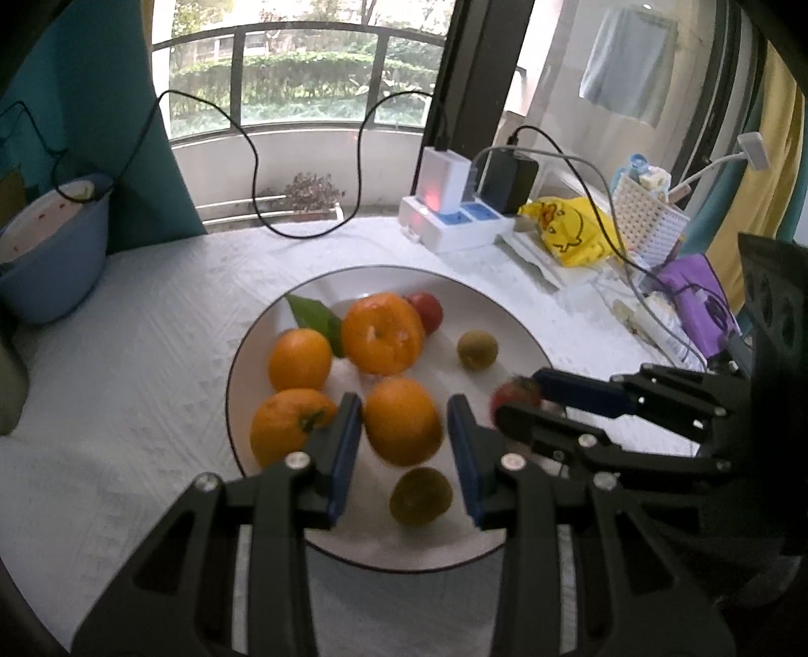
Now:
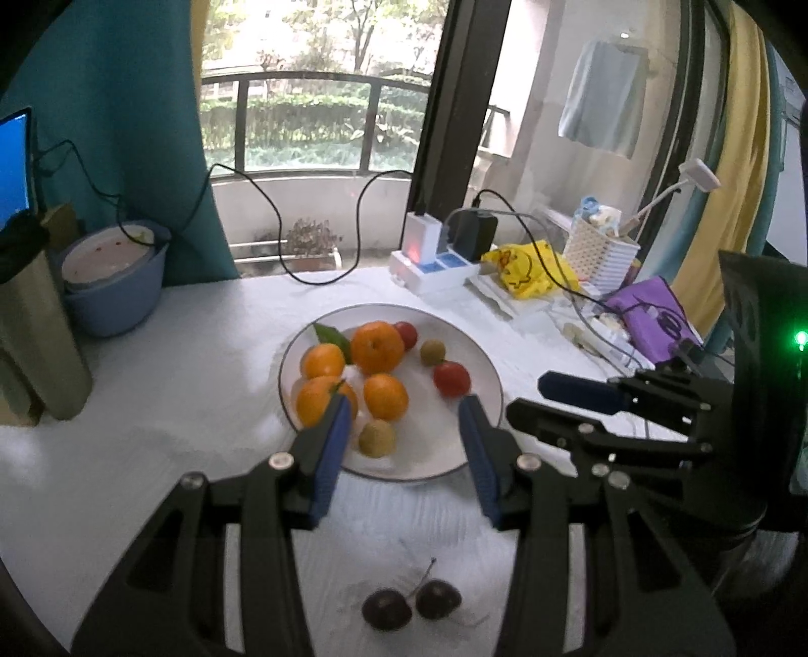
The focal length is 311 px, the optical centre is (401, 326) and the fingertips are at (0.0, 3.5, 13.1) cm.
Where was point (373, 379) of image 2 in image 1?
[379, 389]
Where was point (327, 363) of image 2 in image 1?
[303, 360]
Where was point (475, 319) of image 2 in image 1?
[510, 289]
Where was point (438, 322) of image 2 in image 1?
[464, 291]
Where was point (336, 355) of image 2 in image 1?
[317, 348]
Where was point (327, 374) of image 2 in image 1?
[305, 377]
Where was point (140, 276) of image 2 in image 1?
[76, 241]
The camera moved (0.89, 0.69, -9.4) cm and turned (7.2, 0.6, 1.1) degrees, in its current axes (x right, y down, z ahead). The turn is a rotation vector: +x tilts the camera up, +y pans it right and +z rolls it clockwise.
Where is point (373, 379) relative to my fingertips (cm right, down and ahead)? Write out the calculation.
Same point in image 1: (379, 389)
Lens distortion: small
With the camera's turn undone = (379, 389) rotated by (-7.2, -0.6, -1.1) degrees = (377, 432)
Parallax in y = 432 - 379 = 53 px
Pixels from centre = 432 - 326 = 106 px
Depth = (focal length * move down - pixels from centre * move ahead) / parallax = (311 * 0.69 - 106 * (-9.4)) / 53 = (214.59 - (-996.4)) / 53 = 1210.99 / 53 = 22.8 cm
Right of the camera = (x - centre x) * depth / focal length = (373 - 401) * 22.8 / 311 = -2.1 cm
Down from the camera = (y - centre y) * depth / focal length = (379 - 326) * 22.8 / 311 = 3.9 cm
Offset = (right, down, depth) - fingertips = (-2.1, 3.9, 22.8) - (0.0, 3.5, 13.1) = (-2.1, 0.4, 9.7) cm
Is that point where the fingertips would close? no
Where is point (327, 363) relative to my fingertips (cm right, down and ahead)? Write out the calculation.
Same point in image 1: (303, 360)
Lens distortion: small
With the camera's turn undone = (303, 360) rotated by (-7.2, -0.6, -1.1) degrees = (298, 402)
Parallax in y = 402 - 363 = 39 px
Pixels from centre = 402 - 326 = 76 px
Depth = (focal length * move down - pixels from centre * move ahead) / parallax = (311 * 0.69 - 76 * (-9.4)) / 39 = (214.59 - (-714.4)) / 39 = 928.99 / 39 = 23.8 cm
Right of the camera ≈ -5.8 cm
Down from the camera ≈ 2.9 cm
Offset = (right, down, depth) - fingertips = (-5.8, 2.9, 23.8) - (0.0, 3.5, 13.1) = (-5.8, -0.6, 10.7) cm
Is that point where the fingertips would close? no
